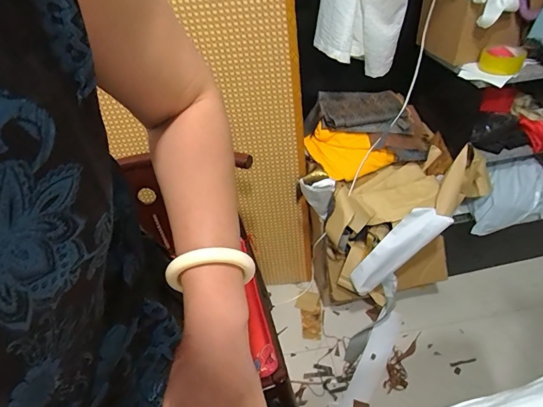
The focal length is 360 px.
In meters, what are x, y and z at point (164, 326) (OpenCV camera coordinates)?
(-0.115, 0.133, 0.392)

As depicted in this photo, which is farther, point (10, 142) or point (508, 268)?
point (508, 268)

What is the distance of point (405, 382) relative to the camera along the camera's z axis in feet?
3.978

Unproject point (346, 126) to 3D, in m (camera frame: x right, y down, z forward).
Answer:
(0.235, -0.239, 1.134)

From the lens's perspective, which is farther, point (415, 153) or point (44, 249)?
point (415, 153)

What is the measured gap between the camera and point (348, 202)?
110.4 centimetres

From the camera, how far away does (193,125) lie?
1.086 feet

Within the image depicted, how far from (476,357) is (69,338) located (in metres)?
1.397

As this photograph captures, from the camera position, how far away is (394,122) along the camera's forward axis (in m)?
1.109

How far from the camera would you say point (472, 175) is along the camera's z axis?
3.331 ft

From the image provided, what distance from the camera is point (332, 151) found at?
1171 mm

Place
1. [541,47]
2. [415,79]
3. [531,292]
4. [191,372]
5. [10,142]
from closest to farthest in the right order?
[10,142]
[191,372]
[541,47]
[415,79]
[531,292]

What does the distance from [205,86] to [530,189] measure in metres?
1.233

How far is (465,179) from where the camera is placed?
103.4cm

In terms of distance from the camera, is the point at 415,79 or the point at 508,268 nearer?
the point at 415,79

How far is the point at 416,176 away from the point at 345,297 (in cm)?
47.5

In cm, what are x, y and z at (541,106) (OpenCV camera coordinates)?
(81.4, -29.3, 109.8)

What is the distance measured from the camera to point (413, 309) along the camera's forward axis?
139.9cm

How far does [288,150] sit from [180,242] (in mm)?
829

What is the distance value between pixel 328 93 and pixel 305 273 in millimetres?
739

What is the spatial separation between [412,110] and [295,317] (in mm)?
889

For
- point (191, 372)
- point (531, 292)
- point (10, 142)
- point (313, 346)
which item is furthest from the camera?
point (531, 292)

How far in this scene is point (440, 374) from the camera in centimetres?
123.5
